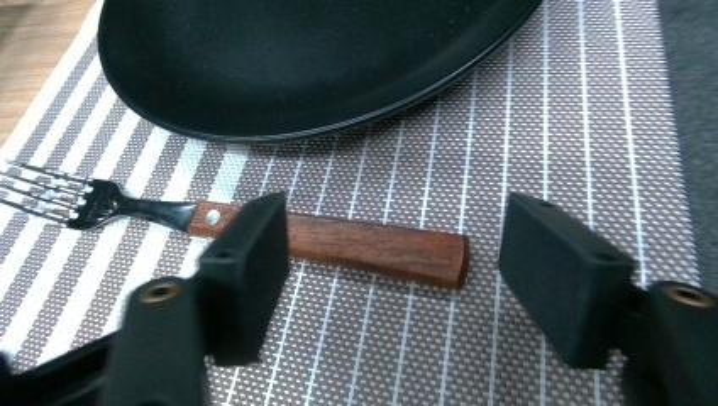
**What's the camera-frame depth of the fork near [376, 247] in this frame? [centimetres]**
Maybe 11.3 centimetres.

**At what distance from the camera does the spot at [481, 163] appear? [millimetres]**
It's roughly 128 millimetres from the lens.

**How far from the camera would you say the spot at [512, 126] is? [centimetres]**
Its depth is about 13.2 centimetres.

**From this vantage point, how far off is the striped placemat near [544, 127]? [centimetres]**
About 12.8 centimetres.

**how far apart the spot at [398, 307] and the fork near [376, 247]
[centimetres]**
They're about 2.0 centimetres apart.

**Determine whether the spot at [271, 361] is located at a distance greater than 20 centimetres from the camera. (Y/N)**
N

